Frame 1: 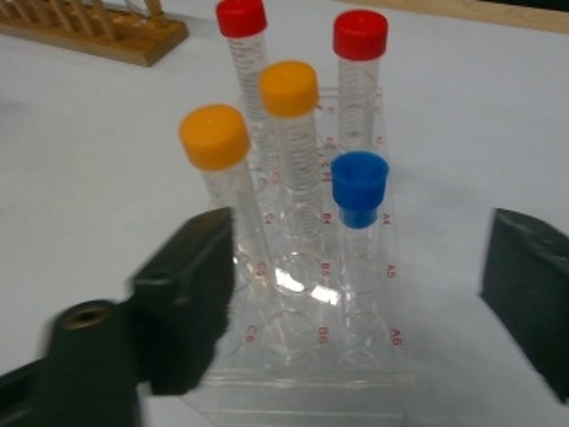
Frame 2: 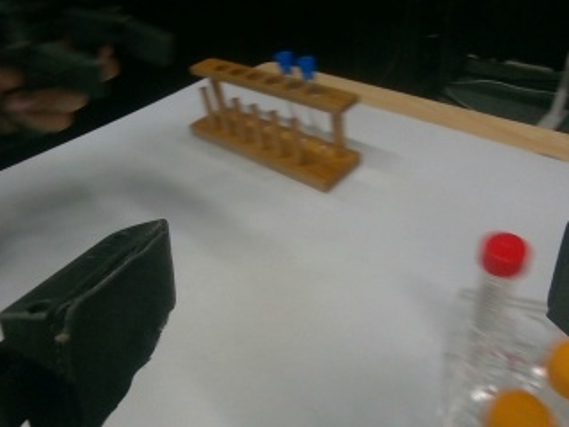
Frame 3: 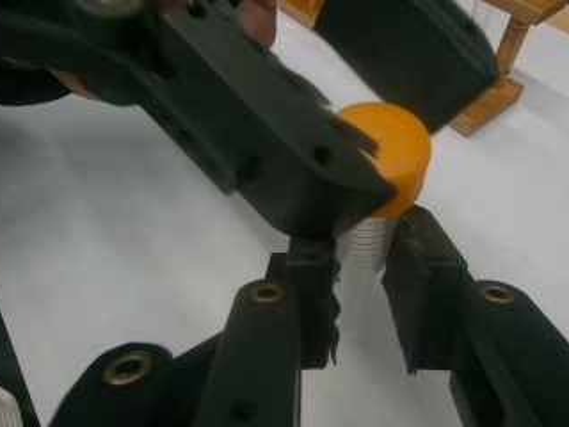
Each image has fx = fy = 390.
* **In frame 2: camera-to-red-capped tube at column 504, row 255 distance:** 16.3 cm
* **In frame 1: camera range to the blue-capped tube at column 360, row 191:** 10.4 cm
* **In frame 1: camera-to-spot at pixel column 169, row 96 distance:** 35.4 cm
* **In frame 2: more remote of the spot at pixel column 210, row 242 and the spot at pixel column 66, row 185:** The spot at pixel column 66, row 185
